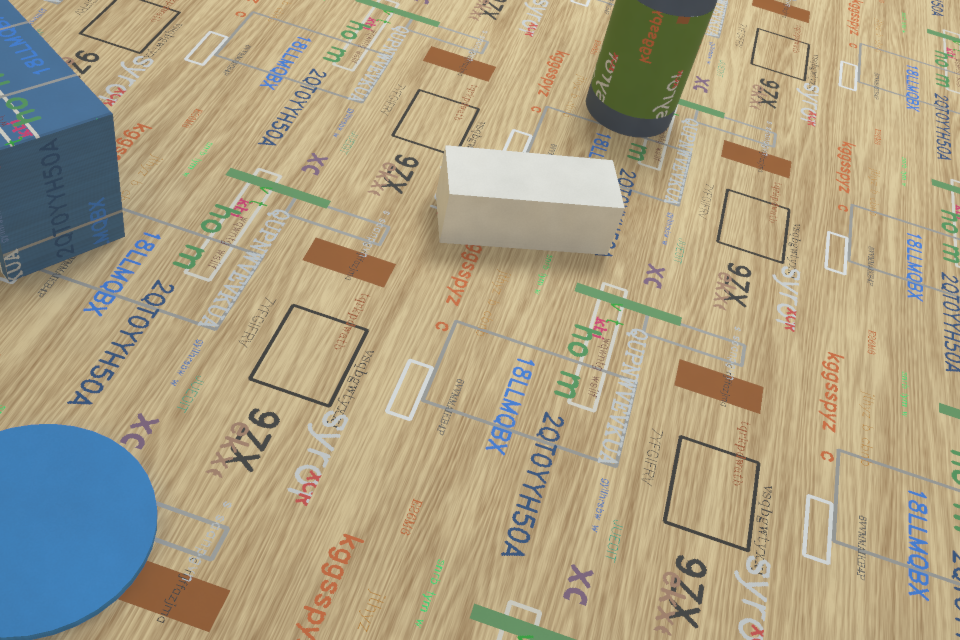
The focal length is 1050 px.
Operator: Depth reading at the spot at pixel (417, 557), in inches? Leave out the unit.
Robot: 17.6
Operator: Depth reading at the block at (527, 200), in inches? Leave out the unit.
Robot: 22.0
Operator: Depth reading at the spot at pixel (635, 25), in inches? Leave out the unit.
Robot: 24.5
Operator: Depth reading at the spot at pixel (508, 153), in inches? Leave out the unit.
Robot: 23.0
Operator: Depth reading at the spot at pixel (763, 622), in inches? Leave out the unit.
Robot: 17.9
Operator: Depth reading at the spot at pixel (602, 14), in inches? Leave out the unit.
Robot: 30.2
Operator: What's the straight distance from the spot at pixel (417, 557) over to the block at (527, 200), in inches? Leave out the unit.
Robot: 8.1
